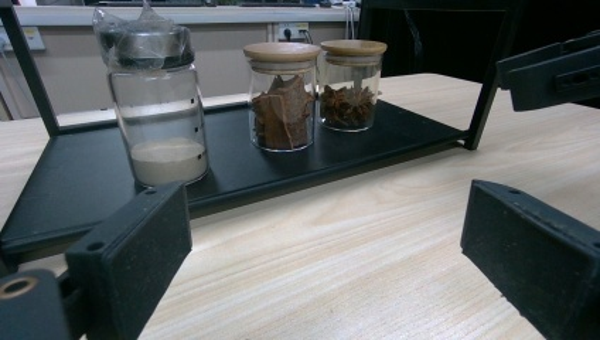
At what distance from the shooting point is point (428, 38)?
137.0 centimetres

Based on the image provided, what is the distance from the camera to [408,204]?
9.14 inches

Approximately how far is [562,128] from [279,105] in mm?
373

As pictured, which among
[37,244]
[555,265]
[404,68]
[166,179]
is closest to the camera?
[555,265]

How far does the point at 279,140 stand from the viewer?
0.282 m

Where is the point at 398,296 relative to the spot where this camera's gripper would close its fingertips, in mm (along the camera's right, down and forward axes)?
(42, 58, 46)

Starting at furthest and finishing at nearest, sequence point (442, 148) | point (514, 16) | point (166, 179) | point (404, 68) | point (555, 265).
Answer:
point (404, 68) > point (442, 148) > point (514, 16) > point (166, 179) > point (555, 265)

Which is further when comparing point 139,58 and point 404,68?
point 404,68

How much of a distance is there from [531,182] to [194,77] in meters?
0.289

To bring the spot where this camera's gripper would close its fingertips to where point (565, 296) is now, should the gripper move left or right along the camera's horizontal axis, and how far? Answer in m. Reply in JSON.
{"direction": "right", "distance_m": 0.043}

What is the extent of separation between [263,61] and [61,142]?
0.218 m

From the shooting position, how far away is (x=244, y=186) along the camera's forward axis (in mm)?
235

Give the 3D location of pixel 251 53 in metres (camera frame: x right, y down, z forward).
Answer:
(-0.039, -0.095, 0.250)

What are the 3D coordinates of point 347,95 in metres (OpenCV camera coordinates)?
(0.049, -0.076, 0.314)

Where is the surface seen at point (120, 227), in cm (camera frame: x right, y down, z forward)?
(-4.0, 1.3, 6.8)

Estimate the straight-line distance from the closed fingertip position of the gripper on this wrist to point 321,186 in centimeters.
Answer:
14.2

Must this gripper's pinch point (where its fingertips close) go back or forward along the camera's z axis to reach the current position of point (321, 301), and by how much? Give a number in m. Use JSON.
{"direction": "forward", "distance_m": 0.043}

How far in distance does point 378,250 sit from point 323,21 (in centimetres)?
172.2

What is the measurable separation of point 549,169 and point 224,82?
1552 millimetres

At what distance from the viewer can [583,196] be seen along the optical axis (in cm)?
24.6

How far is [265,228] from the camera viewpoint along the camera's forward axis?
0.206 m

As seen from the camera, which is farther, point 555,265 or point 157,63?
point 157,63

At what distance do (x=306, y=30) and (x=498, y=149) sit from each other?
1.523 m

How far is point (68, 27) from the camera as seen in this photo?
1.246 meters

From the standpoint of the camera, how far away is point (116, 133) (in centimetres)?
31.8

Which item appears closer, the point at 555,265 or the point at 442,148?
the point at 555,265

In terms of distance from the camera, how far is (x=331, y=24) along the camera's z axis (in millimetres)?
1707
